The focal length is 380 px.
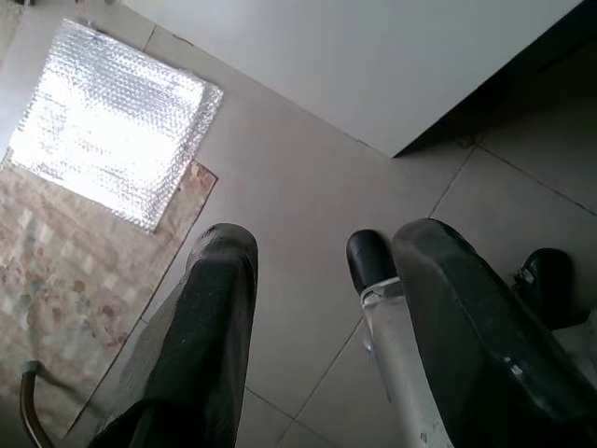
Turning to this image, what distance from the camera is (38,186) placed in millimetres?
731

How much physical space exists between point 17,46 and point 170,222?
0.444 meters

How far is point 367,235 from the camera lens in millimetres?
647

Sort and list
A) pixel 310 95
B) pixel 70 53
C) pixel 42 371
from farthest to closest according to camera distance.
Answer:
pixel 42 371
pixel 70 53
pixel 310 95

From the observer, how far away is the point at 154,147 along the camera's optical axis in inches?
27.16

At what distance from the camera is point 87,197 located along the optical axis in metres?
0.719

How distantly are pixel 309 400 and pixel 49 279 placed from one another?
0.562 meters

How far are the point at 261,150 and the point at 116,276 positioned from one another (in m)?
0.375

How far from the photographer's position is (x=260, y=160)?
2.214 feet

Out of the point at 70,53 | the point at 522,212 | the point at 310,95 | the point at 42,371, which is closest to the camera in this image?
the point at 310,95

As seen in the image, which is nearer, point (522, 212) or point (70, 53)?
point (522, 212)

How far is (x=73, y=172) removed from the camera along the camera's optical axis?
2.350ft

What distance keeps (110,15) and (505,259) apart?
82.2 cm

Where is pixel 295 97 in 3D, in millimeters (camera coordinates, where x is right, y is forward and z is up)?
(-11, 601, 200)

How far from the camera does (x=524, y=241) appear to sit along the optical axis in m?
0.634

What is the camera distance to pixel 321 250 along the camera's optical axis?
2.222 feet

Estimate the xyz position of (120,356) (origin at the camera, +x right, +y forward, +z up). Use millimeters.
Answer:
(-360, 748, -263)

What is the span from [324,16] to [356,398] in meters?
0.632

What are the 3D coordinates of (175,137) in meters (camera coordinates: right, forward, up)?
(-0.228, 0.684, 0.156)

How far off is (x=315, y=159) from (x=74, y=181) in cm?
46.3

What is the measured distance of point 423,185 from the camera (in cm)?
64.6

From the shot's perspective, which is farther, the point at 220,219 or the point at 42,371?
the point at 42,371
